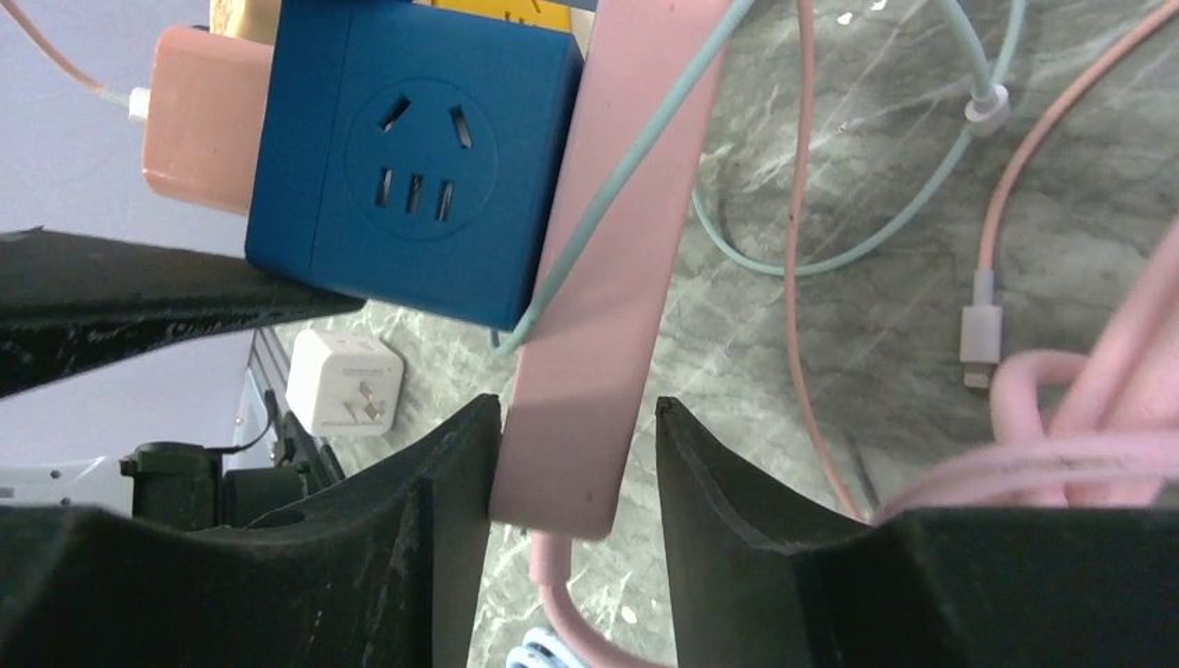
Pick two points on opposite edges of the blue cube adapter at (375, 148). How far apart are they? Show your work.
True span ≈ 5.9 cm
Edges: (264, 125), (554, 186)
Span in pixels = √((554 − 264)² + (186 − 125)²) = 296 px
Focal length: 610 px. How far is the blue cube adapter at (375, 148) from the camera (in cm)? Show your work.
Depth = focal length × true span / span in pixels = 610 × 5.9 / 296 = 12.2 cm
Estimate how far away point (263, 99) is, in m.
0.13
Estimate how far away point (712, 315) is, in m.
0.22
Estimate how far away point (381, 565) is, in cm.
6.6
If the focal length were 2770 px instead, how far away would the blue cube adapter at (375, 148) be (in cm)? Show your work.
Depth = focal length × true span / span in pixels = 2770 × 5.9 / 296 = 55.2 cm
